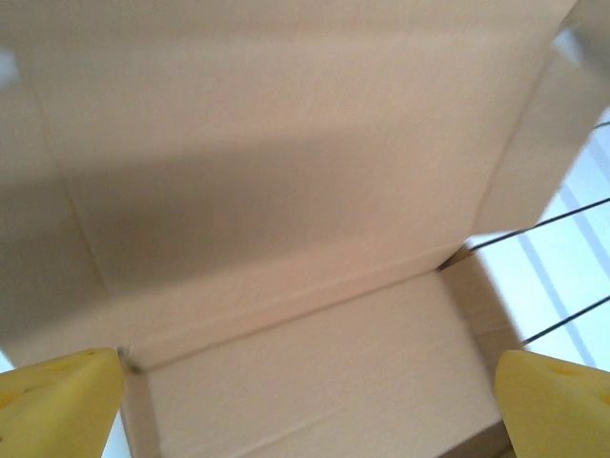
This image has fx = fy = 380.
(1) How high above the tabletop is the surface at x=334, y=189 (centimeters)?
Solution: 12.2 cm
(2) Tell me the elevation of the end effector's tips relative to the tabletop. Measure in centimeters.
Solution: 20.3 cm
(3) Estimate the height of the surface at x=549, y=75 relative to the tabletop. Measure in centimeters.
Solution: 17.5 cm
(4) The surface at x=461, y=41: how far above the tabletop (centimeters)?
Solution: 19.1 cm
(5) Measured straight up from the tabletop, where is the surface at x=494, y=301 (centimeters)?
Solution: 3.7 cm
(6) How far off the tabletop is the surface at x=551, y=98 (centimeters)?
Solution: 16.5 cm
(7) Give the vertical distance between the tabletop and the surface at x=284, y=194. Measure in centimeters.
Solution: 12.6 cm
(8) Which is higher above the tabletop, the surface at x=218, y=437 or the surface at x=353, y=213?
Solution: the surface at x=353, y=213
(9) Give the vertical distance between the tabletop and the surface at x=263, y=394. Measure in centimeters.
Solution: 0.0 cm
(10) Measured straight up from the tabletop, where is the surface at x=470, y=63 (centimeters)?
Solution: 18.2 cm
